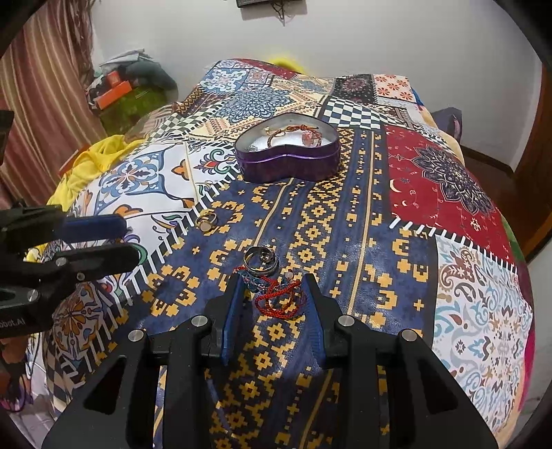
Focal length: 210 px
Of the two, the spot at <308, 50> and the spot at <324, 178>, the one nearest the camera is the spot at <324, 178>.
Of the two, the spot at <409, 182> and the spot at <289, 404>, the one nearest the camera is the spot at <289, 404>.
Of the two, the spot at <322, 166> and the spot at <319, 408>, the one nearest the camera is the spot at <319, 408>.
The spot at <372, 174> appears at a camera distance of 17.8 centimeters.
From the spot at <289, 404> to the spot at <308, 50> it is 151.9 centimeters.
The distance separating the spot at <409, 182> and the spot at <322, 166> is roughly 8.5 centimeters.
